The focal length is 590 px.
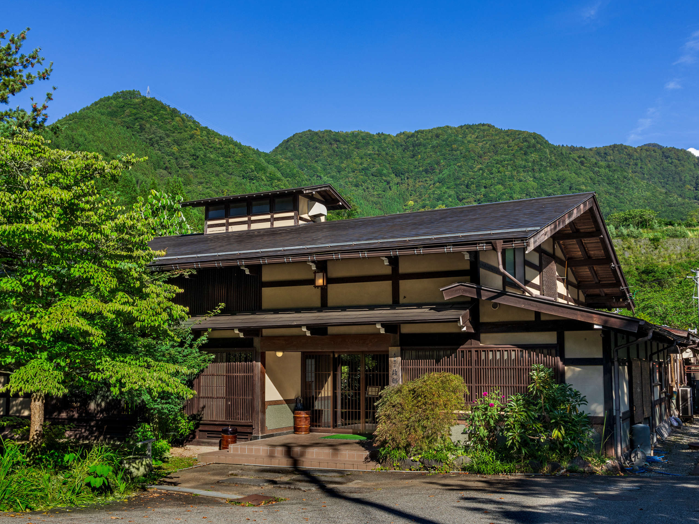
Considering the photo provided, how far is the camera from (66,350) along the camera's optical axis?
8619mm

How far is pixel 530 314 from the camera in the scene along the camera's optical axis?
38.6 ft

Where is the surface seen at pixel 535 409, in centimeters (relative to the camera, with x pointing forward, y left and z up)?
(1085, -347, -275)

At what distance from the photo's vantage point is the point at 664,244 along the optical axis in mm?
65734

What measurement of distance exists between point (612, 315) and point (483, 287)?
2.53m

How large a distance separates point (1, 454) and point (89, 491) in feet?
5.69

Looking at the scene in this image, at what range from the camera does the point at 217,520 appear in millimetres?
7362

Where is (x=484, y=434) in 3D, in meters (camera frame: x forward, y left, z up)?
(11.12, -2.57, -3.29)

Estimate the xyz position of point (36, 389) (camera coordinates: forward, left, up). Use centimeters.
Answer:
(804, 421, -171)

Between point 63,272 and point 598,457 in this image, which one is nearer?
point 63,272

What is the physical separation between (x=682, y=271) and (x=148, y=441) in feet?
201

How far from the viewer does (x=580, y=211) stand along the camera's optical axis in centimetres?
1377

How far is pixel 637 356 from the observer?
14449 millimetres

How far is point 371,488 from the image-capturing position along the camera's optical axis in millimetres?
9532

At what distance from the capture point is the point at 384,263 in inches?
521

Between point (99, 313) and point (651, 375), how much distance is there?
14557 millimetres

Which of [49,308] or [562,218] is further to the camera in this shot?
[562,218]

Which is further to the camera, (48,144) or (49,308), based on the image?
(48,144)

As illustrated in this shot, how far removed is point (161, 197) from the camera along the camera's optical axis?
118 ft

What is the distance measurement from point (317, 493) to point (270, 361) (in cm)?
584

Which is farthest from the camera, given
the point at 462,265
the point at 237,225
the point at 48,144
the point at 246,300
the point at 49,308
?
the point at 237,225

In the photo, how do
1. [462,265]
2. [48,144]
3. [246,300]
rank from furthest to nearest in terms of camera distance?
[246,300], [462,265], [48,144]

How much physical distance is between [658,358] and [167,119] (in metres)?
70.6
